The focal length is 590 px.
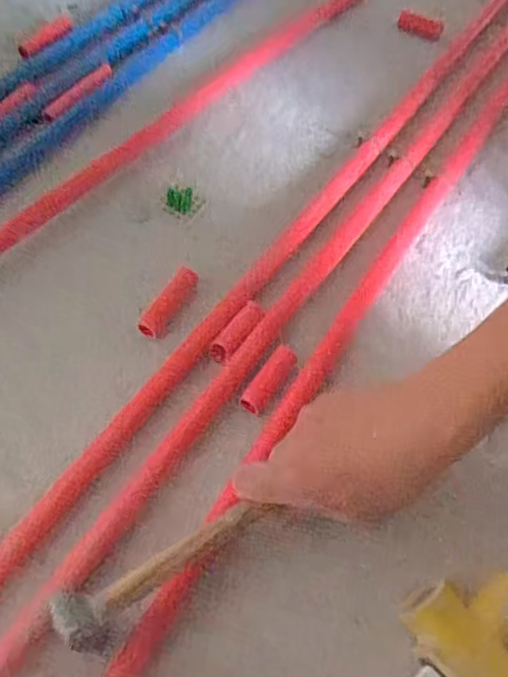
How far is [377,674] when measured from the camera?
0.400m

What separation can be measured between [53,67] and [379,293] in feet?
1.546

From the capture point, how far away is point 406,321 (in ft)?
1.783

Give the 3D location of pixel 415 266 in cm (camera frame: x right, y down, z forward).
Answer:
(15.5, -6.9, 57.1)

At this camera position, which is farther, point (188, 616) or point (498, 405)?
point (188, 616)

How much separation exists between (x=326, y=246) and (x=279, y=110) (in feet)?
0.650

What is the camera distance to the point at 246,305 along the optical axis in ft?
1.693

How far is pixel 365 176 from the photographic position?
61.5 centimetres

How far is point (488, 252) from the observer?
588 millimetres

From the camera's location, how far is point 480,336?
37.7cm

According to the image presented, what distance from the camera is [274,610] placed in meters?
0.417

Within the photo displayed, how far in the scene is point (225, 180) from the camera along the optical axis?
1.980 feet

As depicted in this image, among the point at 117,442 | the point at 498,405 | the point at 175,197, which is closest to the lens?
the point at 498,405

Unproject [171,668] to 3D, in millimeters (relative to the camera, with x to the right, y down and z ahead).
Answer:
(-55, 222, 391)

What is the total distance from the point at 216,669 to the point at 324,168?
0.485 meters

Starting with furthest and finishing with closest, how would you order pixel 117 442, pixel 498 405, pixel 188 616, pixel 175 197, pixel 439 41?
1. pixel 439 41
2. pixel 175 197
3. pixel 117 442
4. pixel 188 616
5. pixel 498 405

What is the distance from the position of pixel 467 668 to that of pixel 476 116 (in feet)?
1.803

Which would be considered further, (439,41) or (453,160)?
(439,41)

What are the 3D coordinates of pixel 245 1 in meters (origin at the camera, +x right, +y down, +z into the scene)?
(-0.012, -0.500, 0.901)

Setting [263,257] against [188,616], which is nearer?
[188,616]

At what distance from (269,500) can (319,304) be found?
20.7 centimetres

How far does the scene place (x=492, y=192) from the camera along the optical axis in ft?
2.070

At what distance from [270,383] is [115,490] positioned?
148 millimetres
